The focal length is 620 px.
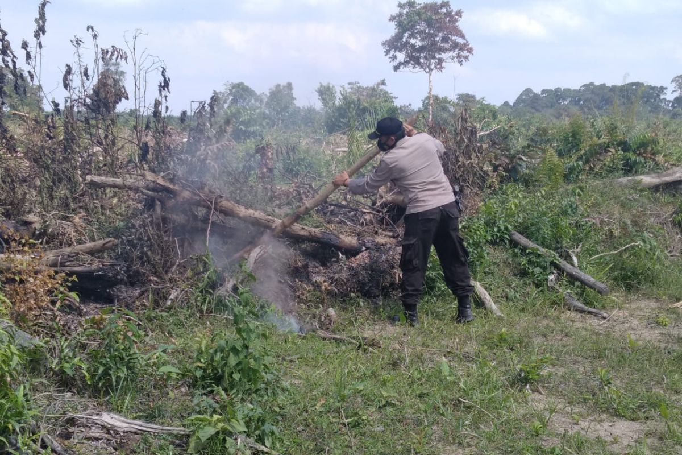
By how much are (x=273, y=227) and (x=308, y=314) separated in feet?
3.10

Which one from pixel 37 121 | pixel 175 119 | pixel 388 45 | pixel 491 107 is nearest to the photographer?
pixel 37 121

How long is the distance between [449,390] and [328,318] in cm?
169

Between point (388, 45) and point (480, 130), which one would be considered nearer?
point (480, 130)

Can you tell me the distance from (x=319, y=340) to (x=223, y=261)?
4.55ft

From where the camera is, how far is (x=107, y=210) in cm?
646

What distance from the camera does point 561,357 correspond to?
16.1 ft

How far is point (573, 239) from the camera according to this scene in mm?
7316

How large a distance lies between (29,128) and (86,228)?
1.76 meters

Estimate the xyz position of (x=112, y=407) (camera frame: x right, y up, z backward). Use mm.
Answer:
(-1361, -1073, -3713)

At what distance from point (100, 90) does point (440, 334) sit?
432 cm

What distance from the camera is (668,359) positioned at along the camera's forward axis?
4.82 metres

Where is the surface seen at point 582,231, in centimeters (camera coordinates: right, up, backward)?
(289, -5, -744)

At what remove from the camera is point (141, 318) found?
5074 millimetres

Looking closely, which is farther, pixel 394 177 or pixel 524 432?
pixel 394 177

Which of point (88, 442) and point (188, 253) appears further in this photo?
point (188, 253)

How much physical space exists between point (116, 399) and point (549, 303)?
4.32 meters

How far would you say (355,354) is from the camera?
4836mm

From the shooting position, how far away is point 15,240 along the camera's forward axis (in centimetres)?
518

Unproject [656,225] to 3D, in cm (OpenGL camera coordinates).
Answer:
(411, 3, -809)

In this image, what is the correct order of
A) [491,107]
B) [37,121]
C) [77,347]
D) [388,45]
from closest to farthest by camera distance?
[77,347], [37,121], [491,107], [388,45]

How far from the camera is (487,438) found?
366cm

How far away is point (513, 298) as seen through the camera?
20.8 ft
